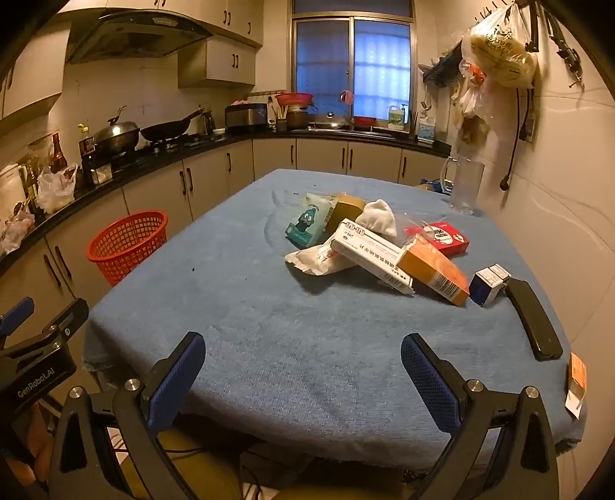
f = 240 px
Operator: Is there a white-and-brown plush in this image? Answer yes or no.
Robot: no
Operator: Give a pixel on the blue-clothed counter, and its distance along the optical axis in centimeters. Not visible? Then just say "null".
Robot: (268, 330), 22.2 cm
